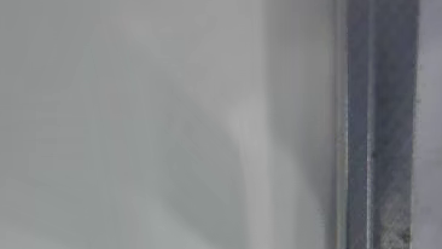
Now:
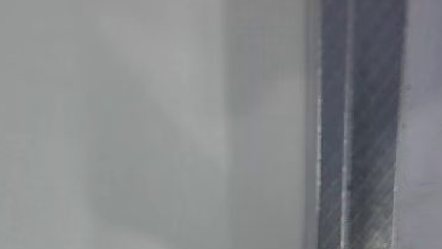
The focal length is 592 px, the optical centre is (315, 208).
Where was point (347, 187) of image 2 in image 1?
[371, 155]
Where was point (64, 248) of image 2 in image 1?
[128, 217]
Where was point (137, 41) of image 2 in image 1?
[191, 37]
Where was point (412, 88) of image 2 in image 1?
[425, 72]
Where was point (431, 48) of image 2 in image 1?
[441, 37]
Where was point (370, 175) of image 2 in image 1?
[390, 149]
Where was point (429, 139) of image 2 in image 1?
[441, 116]
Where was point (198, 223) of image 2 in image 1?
[242, 194]
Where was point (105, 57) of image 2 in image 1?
[164, 51]
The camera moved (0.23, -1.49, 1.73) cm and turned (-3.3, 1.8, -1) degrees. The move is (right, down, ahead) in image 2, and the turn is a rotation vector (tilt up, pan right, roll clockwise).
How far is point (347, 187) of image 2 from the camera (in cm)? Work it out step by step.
Match in image 1: (371, 155)
Lens distortion: small
Corrected for the turn = (371, 155) rotated by (3.3, -1.8, 1) degrees = (354, 121)
Shift in y = 121 − 187 = -66 px
Pixels from centre = 121 − 208 = -87 px
Depth = (focal length × move down − pixels from centre × move ahead) / shift = (592 × (-1.49) − (-87) × 1.73) / (-66) = (-882.08 − (-150.51)) / (-66) = -731.57 / (-66) = 11.1 cm
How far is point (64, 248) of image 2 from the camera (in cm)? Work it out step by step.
Match in image 1: (128, 217)
Lens distortion: small
Corrected for the turn = (128, 217) rotated by (3.3, -1.8, 1) degrees = (107, 179)
Shift in y = 179 − 248 = -69 px
Pixels from centre = 179 − 208 = -29 px
Depth = (focal length × move down − pixels from centre × move ahead) / shift = (592 × (-1.49) − (-29) × 1.73) / (-69) = (-882.08 − (-50.17)) / (-69) = -831.91 / (-69) = 12.1 cm
